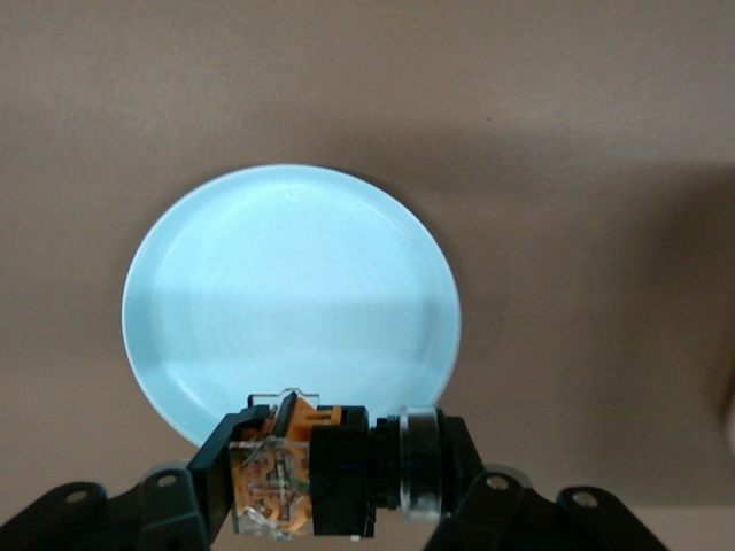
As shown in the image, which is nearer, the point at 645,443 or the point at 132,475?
the point at 132,475

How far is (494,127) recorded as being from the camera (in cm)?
23.8

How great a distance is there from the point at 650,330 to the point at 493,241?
127 mm

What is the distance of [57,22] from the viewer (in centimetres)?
20.5

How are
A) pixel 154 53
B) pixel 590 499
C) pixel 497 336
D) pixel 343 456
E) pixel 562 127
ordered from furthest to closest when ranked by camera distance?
pixel 497 336
pixel 562 127
pixel 154 53
pixel 343 456
pixel 590 499

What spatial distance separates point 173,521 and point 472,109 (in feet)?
0.727

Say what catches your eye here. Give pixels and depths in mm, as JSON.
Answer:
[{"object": "orange switch", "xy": [301, 471], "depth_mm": 129}]

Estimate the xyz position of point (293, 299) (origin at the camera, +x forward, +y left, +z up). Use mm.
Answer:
(254, 44, -11)

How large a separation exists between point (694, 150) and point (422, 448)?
24.2 centimetres

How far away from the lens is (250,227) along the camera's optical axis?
0.239 m

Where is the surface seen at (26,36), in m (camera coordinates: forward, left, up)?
(0.206, 0.160, 0.114)

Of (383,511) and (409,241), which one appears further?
(383,511)

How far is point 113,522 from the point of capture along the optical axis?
0.336 ft

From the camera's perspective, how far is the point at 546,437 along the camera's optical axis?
1.010 feet

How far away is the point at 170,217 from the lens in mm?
221

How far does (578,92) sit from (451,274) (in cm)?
11.9

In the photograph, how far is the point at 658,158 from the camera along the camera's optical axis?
0.252 metres

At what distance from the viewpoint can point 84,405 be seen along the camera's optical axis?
0.882 feet
